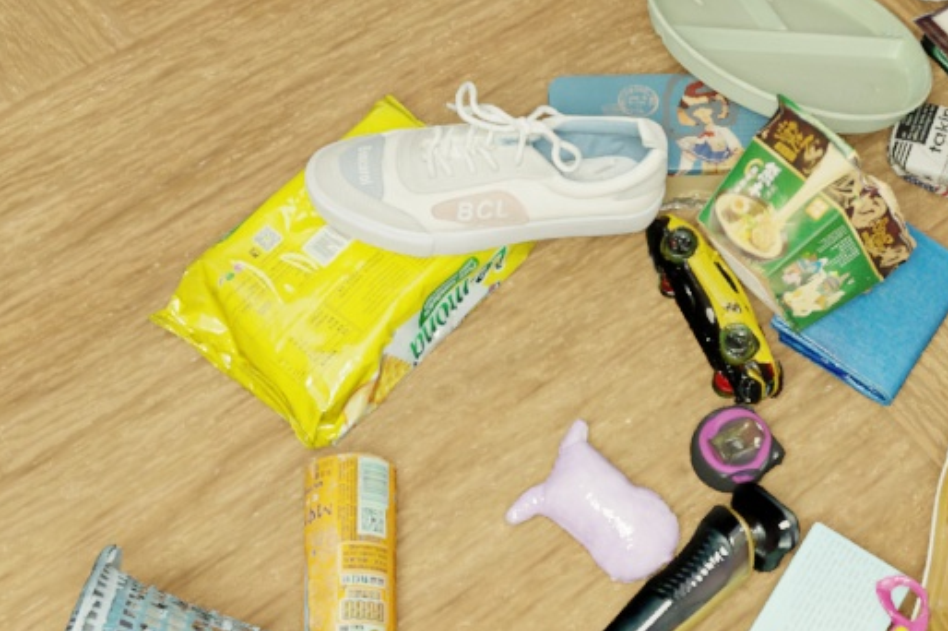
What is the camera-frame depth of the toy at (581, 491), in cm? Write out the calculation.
Edge pixels: (549, 472), (669, 561)
Real size parallel to the image plane ~ 9.9 cm
Apparent size = sqrt((669 - 549)**2 + (561 - 472)**2) = 149 px
Focal length ~ 1690 px
Distance from the camera = focal length * real size / apparent size = 1690 * 9.9 / 149 = 112.3 cm
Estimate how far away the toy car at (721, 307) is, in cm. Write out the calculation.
Edge pixels: (660, 212), (763, 399)
Real size parallel to the image plane ~ 14.9 cm
Apparent size = sqrt((763 - 660)**2 + (399 - 212)**2) = 213 px
Distance from the camera = focal length * real size / apparent size = 1690 * 14.9 / 213 = 118.2 cm
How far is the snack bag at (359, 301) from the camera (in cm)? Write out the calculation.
Edge pixels: (312, 448), (518, 244)
Real size parallel to the image plane ~ 19.9 cm
Apparent size = sqrt((518 - 312)**2 + (448 - 244)**2) = 290 px
Distance from the camera = focal length * real size / apparent size = 1690 * 19.9 / 290 = 116.0 cm
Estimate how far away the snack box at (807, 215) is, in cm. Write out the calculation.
Edge pixels: (746, 146), (876, 286)
Real size parallel to the image plane ~ 13.1 cm
Apparent size = sqrt((876 - 746)**2 + (286 - 146)**2) = 191 px
Distance from the camera = focal length * real size / apparent size = 1690 * 13.1 / 191 = 115.9 cm
